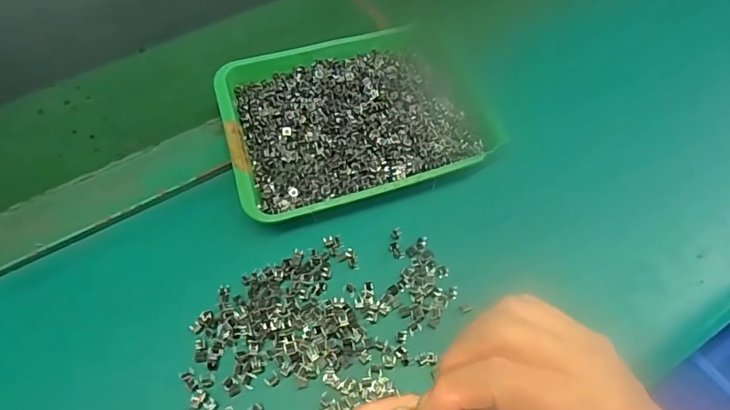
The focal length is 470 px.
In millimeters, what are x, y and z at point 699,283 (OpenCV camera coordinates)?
(232, 55, 329)

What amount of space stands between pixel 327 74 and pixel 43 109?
0.895 ft

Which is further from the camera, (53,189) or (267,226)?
(53,189)

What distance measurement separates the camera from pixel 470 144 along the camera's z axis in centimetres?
39.3

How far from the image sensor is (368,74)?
1.370 feet

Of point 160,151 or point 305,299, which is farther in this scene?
point 160,151

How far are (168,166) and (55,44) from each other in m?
0.281

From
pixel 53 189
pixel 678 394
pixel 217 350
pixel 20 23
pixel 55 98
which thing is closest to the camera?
pixel 217 350

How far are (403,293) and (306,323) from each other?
0.069 m

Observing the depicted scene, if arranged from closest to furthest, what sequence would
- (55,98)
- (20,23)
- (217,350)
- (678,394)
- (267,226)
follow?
(217,350), (267,226), (55,98), (20,23), (678,394)

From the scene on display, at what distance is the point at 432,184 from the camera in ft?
1.206

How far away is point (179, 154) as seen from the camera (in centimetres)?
40.8

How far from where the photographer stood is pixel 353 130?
1.274 ft

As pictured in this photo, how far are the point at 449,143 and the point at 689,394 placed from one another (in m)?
0.694

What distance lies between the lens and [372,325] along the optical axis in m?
0.317

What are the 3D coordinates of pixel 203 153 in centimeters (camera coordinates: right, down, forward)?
(-13.8, -4.4, 40.5)

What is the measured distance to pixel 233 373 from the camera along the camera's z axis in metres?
0.301

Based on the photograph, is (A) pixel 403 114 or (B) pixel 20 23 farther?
(B) pixel 20 23

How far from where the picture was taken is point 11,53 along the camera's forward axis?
0.528 m

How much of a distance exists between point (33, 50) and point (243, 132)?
326mm

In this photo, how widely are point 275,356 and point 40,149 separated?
29.8 cm

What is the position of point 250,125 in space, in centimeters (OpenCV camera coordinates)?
(-9.6, -6.7, 39.8)

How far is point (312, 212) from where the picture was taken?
0.353 m
